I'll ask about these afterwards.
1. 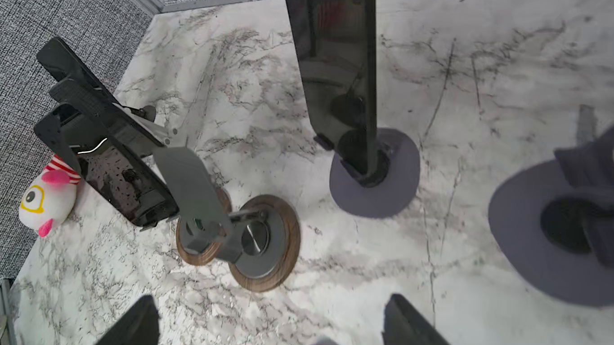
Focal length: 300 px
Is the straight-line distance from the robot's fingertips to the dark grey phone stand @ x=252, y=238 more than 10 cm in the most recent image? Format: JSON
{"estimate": true}
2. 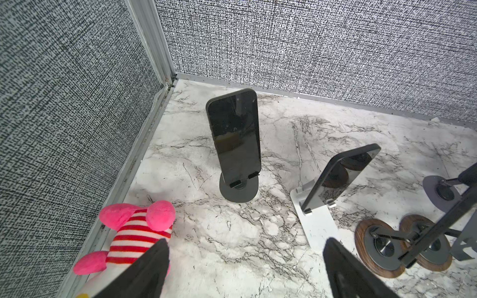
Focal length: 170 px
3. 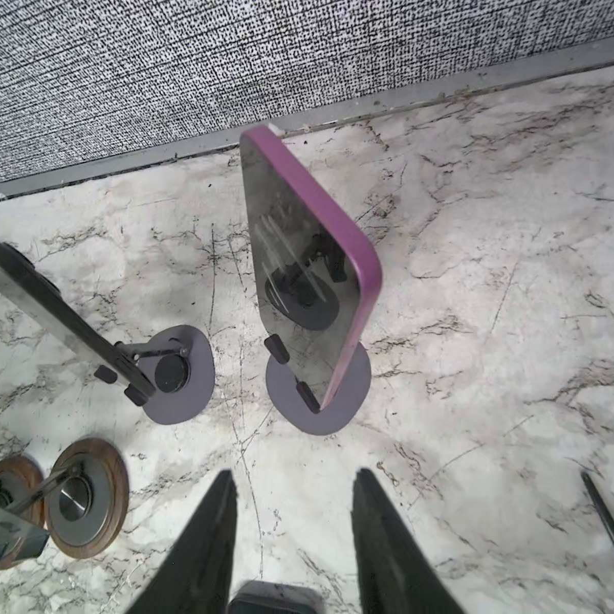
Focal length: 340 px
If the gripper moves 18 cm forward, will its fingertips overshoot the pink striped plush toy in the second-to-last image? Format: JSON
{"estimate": true}
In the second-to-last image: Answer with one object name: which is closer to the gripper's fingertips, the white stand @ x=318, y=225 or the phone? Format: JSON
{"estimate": "phone"}
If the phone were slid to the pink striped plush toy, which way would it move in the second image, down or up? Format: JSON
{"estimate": "down"}
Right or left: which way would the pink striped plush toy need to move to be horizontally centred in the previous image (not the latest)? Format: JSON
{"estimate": "right"}
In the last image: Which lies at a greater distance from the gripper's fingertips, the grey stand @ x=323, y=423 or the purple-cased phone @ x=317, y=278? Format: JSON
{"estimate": "grey stand"}
